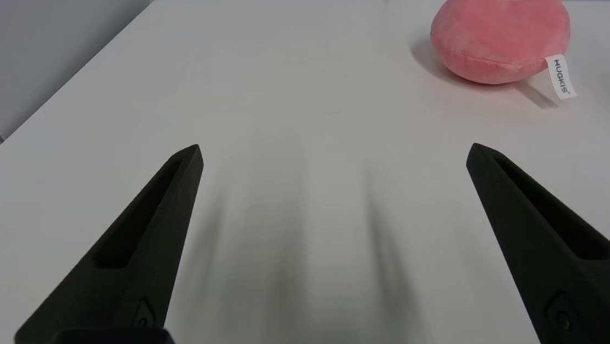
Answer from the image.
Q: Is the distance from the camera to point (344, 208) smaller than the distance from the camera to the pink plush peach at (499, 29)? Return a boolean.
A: true
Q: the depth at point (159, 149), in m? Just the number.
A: 0.284
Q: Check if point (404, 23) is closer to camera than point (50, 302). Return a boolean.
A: false
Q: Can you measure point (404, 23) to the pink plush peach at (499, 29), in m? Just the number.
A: 0.198
